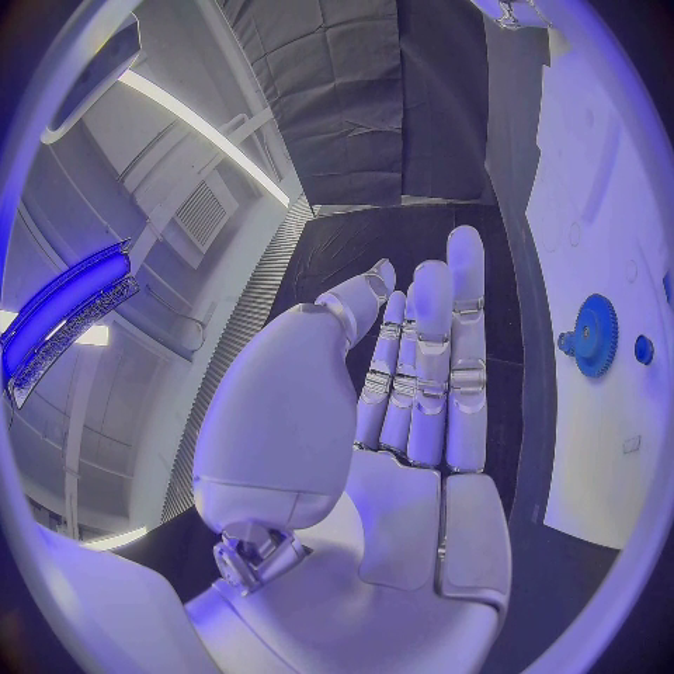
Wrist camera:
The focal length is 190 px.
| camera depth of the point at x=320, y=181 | 41.6in |
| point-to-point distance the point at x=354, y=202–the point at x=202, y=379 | 56.8in |
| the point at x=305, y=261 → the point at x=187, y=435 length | 50.2in |
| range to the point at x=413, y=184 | 36.2in |
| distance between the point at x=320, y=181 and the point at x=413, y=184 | 22.5in |
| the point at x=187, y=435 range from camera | 40.0in |
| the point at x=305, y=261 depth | 45.7in |
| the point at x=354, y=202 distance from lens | 44.3in |
